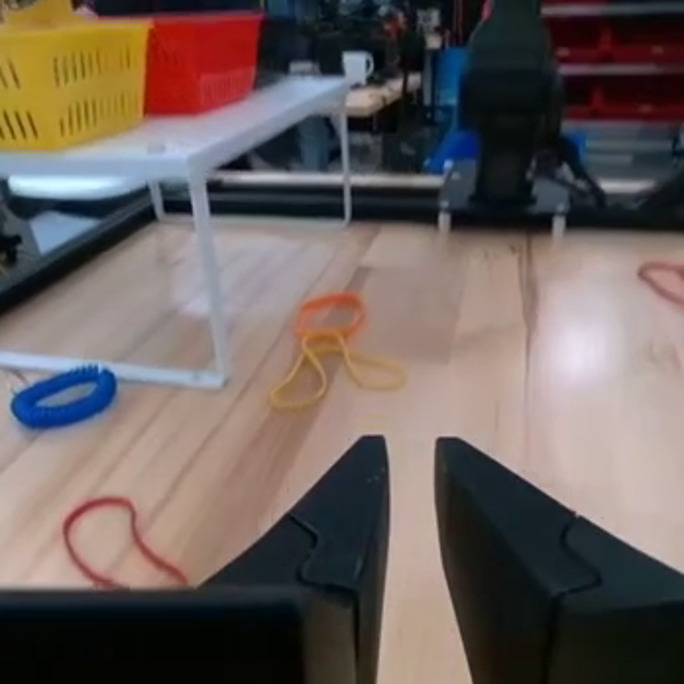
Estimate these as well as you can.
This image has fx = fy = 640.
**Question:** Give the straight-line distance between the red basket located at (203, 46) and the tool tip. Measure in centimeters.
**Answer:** 38.1 cm

